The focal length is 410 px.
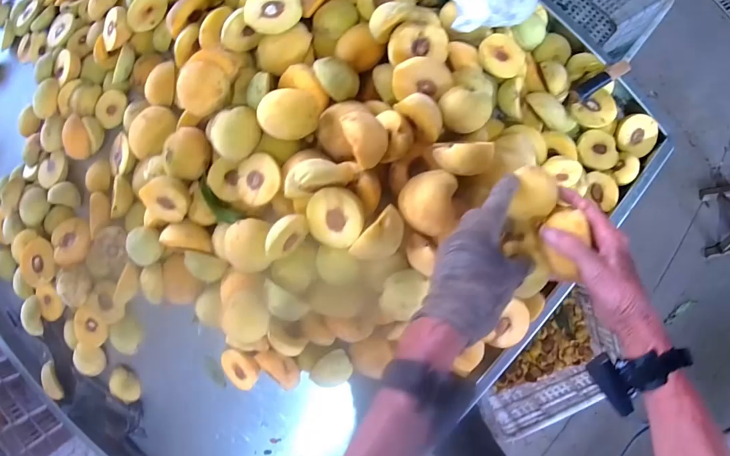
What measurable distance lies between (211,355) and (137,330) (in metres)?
0.146

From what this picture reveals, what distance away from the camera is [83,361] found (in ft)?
1.894

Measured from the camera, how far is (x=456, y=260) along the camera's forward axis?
0.339 metres

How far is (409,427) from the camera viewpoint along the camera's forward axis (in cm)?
27.5

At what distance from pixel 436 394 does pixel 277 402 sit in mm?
404

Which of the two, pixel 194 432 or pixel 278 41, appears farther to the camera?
pixel 194 432

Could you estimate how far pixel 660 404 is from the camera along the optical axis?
0.280 metres

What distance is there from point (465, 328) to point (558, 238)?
14.0cm

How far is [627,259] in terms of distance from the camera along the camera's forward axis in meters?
0.343

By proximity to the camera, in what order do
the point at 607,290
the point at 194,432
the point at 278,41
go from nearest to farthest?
the point at 607,290 < the point at 278,41 < the point at 194,432

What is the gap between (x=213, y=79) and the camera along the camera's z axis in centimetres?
48.7

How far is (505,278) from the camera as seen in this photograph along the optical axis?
0.337 meters

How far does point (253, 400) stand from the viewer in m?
0.610

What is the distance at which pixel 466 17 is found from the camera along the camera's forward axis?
440 mm

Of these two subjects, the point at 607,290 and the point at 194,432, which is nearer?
the point at 607,290

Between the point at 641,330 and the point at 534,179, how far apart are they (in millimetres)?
184

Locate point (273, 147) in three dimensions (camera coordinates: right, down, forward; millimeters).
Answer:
(-123, -108, 533)

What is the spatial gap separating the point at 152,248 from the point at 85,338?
0.230m

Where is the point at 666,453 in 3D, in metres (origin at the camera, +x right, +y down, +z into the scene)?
(0.276, 0.204, 0.262)

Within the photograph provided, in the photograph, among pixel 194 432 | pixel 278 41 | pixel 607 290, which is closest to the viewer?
pixel 607 290

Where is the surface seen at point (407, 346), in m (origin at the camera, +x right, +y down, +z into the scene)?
(0.033, 0.095, 0.319)

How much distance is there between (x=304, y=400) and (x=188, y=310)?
0.236 meters
